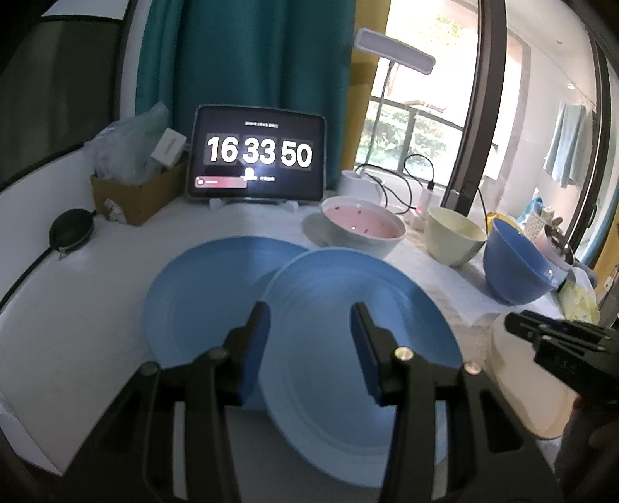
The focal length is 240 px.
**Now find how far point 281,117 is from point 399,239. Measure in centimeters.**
30.6 cm

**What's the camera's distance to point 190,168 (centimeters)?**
35.1 cm

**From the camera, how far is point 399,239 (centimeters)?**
27.1 cm

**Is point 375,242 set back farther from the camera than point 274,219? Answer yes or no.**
No

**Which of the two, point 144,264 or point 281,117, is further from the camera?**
Point 281,117

